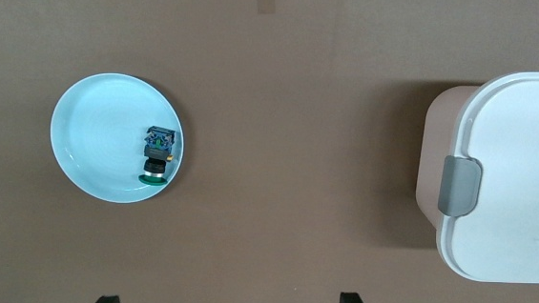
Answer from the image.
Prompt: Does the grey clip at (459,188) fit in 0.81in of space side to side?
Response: no

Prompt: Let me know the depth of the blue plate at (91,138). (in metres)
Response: 0.53m

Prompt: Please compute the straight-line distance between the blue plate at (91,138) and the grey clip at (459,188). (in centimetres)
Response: 48cm

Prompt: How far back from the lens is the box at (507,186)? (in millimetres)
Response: 388mm

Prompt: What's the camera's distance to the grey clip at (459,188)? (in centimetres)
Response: 39cm

